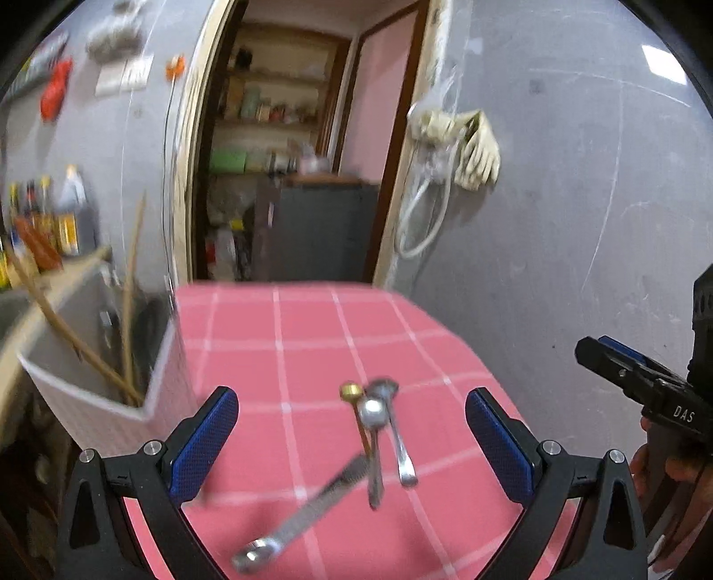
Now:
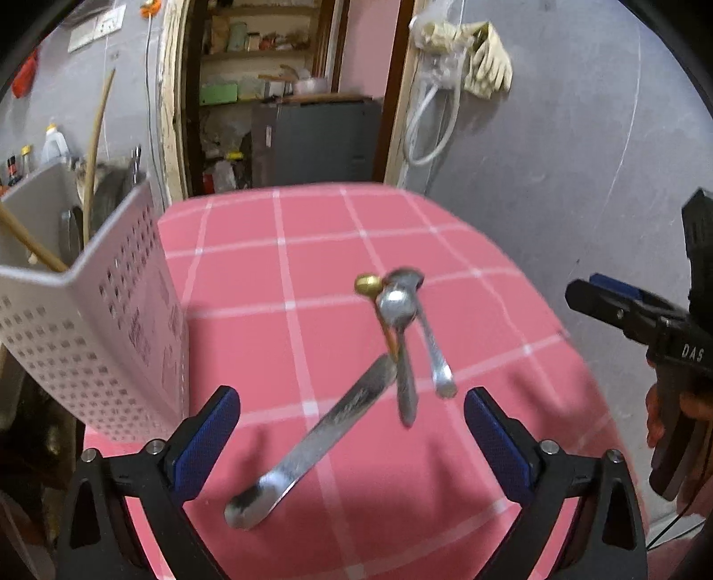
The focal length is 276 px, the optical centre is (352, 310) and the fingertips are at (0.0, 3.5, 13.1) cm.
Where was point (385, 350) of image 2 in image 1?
[362, 448]
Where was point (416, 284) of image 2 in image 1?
[391, 393]
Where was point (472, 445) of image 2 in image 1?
[428, 526]
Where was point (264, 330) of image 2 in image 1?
[264, 427]
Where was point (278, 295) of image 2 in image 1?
[276, 396]
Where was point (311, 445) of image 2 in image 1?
[300, 519]
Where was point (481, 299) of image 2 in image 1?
[448, 404]
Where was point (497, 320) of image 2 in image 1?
[460, 423]
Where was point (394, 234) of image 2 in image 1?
[378, 342]
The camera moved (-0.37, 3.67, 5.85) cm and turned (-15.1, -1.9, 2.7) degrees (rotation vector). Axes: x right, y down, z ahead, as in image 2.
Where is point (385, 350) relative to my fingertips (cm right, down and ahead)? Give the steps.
Match in image 1: (362, 448)
Lens distortion: too large to triangulate
Depth by eye ≈ 21.6 cm
Right of the camera = (x - centre x) × depth / focal length = (385 - 352) × 21.6 / 276 = 2.6 cm
Down from the camera = (y - centre y) × depth / focal length = (350 - 310) × 21.6 / 276 = 3.1 cm
From the fingertips = (right, down, depth) - fingertips = (2.6, 3.1, 21.6) - (0.0, 3.5, 13.1) = (2.6, -0.4, 8.5) cm
Would closing now pinch that exact spot? no
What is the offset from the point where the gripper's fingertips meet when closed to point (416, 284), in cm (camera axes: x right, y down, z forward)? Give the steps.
Match in image 1: (391, 393)
Lens distortion: too large to triangulate
Depth by eye ≈ 26.5 cm
Right of the camera ≈ 6.3 cm
Down from the camera ≈ -2.6 cm
From the fingertips = (right, down, depth) - fingertips = (6.3, -2.6, 26.5) - (0.0, 3.5, 13.1) = (6.3, -6.1, 13.4) cm
Would closing now pinch that exact spot? no
